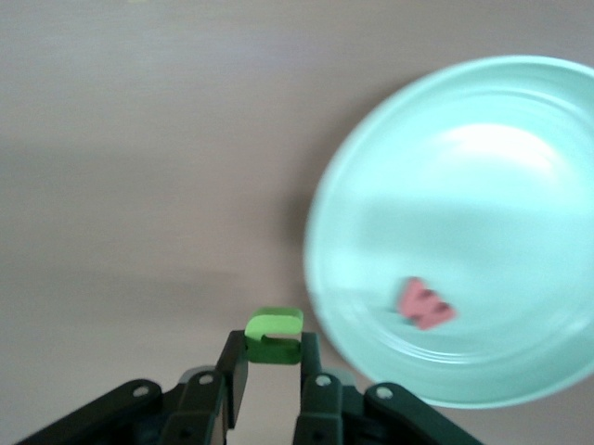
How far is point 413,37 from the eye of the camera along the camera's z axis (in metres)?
0.19

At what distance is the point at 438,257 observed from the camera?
21.5 cm

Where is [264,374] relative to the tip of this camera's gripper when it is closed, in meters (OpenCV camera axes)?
(-0.013, 0.041, 0.077)

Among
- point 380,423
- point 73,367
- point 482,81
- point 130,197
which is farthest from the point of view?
point 73,367

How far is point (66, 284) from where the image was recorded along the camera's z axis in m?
0.23

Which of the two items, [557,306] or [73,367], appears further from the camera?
[73,367]

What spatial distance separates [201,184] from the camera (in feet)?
0.69

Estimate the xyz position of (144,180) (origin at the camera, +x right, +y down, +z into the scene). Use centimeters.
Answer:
(-9.1, -2.6, 20.9)

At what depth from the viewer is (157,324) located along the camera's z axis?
232 millimetres

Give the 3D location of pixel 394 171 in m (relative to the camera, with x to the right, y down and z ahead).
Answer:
(0.053, -0.030, 0.201)

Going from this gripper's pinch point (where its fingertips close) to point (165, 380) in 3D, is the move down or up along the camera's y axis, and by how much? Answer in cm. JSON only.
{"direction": "down", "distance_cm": 4.7}

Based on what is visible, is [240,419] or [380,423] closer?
[380,423]

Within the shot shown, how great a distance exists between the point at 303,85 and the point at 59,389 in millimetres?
258

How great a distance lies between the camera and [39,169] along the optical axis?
208mm

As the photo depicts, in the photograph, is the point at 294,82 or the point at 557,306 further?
the point at 557,306

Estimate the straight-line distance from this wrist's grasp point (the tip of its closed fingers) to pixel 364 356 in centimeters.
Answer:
7.4

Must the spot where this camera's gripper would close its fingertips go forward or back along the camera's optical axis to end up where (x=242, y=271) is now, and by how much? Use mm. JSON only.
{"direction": "forward", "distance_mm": 59}

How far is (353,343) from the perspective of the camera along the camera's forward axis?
0.700 ft

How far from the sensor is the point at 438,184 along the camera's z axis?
0.20m

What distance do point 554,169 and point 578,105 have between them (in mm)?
35

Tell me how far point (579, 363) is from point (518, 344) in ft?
0.10

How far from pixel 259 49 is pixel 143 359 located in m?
0.21

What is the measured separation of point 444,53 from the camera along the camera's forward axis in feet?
0.63

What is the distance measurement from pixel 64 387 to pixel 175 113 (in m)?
0.20

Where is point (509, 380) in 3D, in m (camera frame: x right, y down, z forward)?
(0.131, 0.098, 0.222)

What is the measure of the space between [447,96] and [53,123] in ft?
0.71

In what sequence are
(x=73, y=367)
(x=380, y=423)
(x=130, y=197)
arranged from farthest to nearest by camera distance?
(x=73, y=367), (x=130, y=197), (x=380, y=423)
